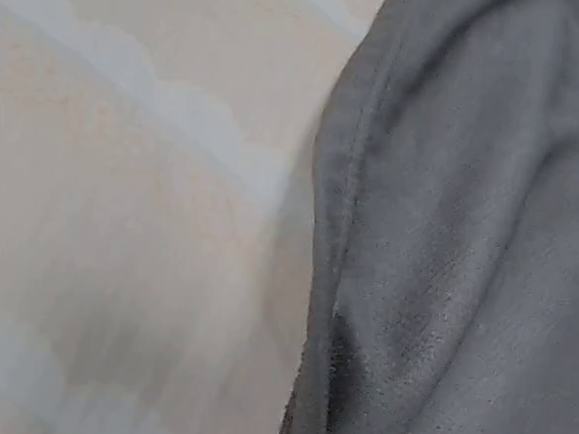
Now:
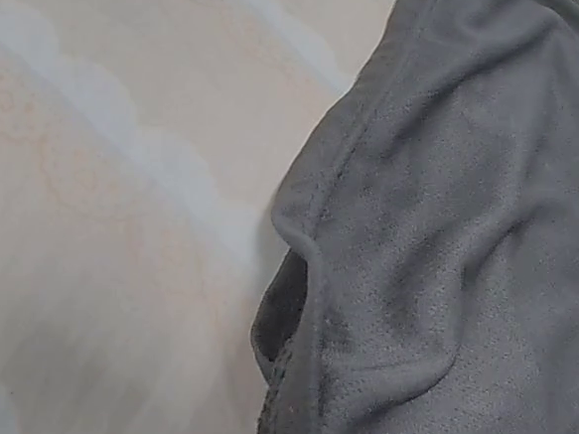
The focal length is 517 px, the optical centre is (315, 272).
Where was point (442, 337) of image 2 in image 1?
[479, 271]
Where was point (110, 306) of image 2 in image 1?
[145, 253]
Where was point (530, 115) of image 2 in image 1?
[547, 47]
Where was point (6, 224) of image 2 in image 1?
[37, 183]
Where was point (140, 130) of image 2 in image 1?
[160, 84]
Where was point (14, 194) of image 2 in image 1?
[42, 153]
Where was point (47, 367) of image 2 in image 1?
[87, 317]
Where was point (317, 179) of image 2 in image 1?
[339, 118]
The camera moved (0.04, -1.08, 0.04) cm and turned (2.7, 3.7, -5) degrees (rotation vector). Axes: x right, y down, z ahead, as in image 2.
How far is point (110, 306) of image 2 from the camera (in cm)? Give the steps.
Same point in image 1: (145, 253)
Lens distortion: too large to triangulate
Depth ~ 11.8 cm
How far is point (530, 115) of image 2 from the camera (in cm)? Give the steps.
Same point in image 1: (547, 47)
Lens distortion: too large to triangulate
Depth ~ 21.9 cm
